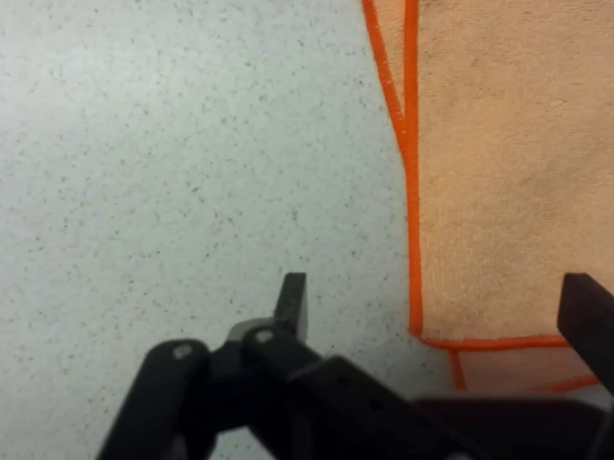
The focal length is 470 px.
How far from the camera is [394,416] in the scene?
8.0 centimetres

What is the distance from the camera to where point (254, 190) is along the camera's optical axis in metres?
0.228

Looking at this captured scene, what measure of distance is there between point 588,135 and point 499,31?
6.3 centimetres

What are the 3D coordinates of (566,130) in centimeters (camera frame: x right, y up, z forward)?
(11.9, 4.6, 20.8)

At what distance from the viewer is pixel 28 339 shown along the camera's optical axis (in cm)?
24.7

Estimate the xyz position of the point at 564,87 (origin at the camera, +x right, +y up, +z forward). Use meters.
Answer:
(0.117, 0.065, 0.207)

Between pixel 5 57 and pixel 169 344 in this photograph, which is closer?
pixel 169 344

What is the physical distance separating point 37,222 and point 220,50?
0.407ft

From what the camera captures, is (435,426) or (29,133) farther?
(29,133)

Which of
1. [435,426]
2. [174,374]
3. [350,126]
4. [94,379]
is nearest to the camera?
[435,426]

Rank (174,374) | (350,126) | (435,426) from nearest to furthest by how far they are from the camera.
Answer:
1. (435,426)
2. (174,374)
3. (350,126)

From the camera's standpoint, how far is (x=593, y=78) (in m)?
0.205

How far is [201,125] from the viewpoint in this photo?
229 mm

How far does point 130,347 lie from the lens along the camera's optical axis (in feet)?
0.788

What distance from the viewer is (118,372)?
0.242 metres

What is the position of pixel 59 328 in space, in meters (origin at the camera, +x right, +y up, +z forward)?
(-0.123, -0.049, 0.244)

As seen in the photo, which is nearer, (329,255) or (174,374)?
(174,374)

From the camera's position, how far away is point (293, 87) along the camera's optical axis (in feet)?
0.731

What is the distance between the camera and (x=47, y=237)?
242mm

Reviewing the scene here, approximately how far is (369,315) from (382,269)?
0.075 feet

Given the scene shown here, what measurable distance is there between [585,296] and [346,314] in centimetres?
11.2

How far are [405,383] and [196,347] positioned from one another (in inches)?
5.59

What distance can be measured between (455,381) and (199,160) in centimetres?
16.3
